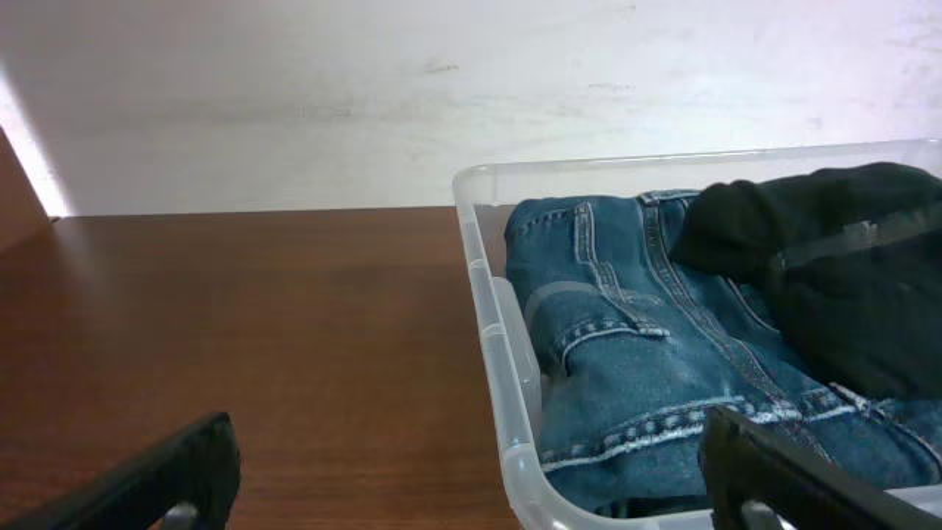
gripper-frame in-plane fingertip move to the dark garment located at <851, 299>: 6.9 inches right; 1.5 inches down
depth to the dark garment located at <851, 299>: 8.6 inches
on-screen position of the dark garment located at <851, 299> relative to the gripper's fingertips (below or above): above
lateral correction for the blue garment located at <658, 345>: 3.2 inches right
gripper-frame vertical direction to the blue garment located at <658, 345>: down
